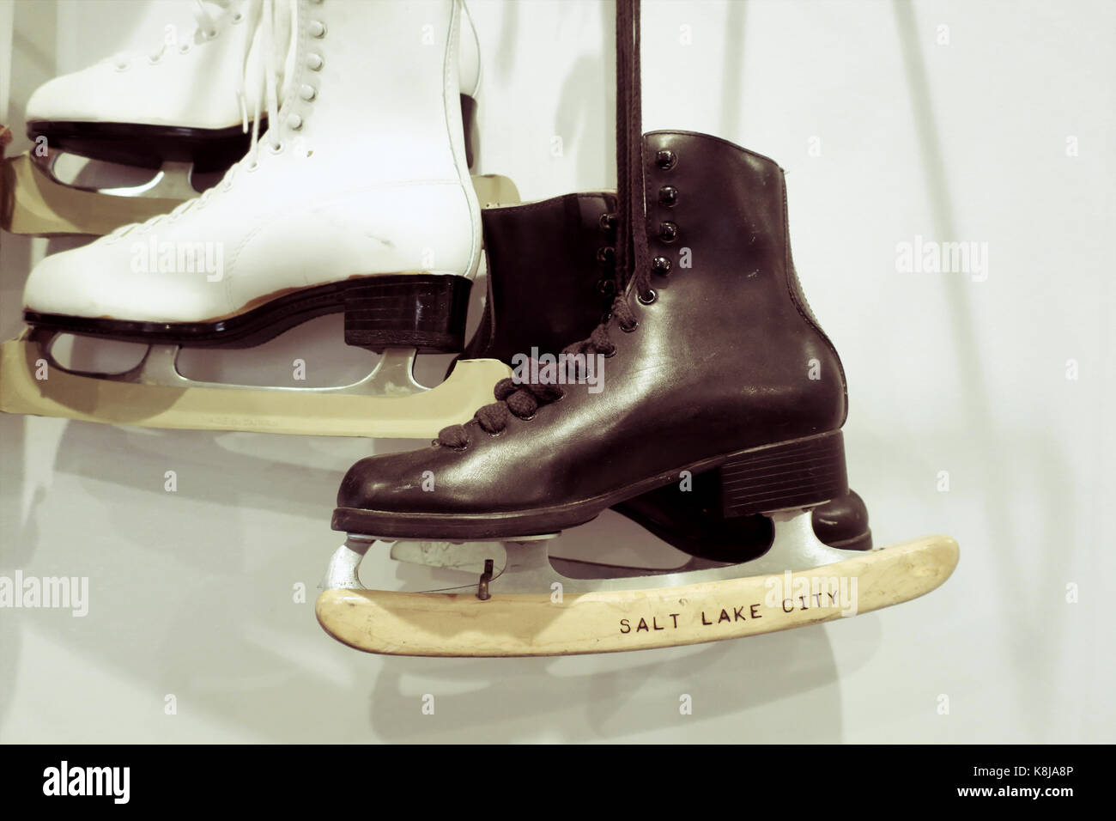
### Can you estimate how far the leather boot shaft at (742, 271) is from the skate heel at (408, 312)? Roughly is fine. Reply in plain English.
Around 0.19 meters.

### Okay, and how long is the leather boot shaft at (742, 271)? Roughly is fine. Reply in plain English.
Around 0.18 meters long.

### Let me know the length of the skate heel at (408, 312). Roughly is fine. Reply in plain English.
Maybe 0.07 meters.

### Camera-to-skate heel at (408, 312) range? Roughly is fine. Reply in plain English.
It's about 0.45 meters away.

